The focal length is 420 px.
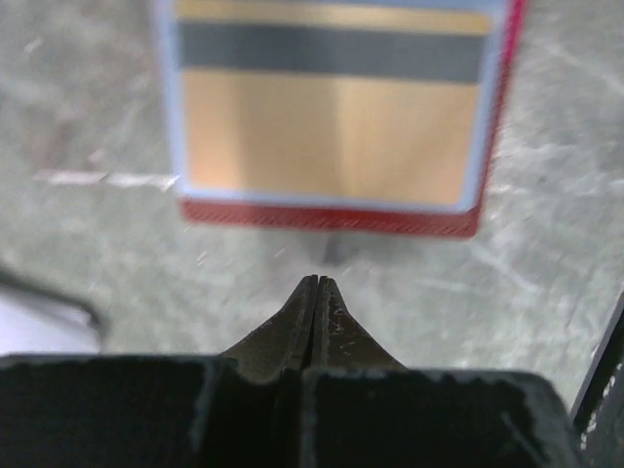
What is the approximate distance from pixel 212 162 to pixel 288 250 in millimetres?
44

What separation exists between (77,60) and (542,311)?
0.614 ft

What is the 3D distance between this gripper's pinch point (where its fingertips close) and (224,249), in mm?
41

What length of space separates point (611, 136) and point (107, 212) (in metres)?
0.176

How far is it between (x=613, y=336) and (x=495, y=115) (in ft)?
0.359

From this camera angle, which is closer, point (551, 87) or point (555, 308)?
point (551, 87)

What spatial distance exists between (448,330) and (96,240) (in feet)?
0.475

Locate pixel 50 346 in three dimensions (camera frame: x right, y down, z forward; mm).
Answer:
(-109, 47, 182)

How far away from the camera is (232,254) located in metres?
0.164

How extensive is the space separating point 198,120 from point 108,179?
0.048 m

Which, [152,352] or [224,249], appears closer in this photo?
[224,249]

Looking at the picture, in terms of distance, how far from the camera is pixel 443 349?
0.175 meters

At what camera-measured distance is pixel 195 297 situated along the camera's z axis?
0.176 meters

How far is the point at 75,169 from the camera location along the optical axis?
6.06 inches

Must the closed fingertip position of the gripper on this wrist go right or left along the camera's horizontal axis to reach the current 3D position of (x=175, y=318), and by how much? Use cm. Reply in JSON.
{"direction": "left", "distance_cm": 6.1}

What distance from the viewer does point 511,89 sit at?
4.87 inches

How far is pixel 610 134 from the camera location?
0.126 metres

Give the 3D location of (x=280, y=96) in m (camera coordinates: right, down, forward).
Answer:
(-0.009, -0.040, 0.123)

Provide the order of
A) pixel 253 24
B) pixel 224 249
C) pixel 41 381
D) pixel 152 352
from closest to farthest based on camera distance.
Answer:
pixel 41 381 → pixel 253 24 → pixel 224 249 → pixel 152 352

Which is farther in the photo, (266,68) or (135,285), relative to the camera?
(135,285)

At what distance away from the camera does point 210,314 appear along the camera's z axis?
179 mm

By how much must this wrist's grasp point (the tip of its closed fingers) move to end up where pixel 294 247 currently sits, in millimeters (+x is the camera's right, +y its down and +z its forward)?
(-10, -13, 10)

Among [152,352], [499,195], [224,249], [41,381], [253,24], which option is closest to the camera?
[41,381]

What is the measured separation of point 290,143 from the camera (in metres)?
0.129

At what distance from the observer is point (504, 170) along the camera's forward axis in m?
0.136

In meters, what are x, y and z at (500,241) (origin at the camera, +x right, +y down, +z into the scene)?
(0.068, 0.003, 0.148)

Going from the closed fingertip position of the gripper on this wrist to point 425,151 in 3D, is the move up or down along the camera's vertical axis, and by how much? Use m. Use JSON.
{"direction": "up", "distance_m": 0.043}
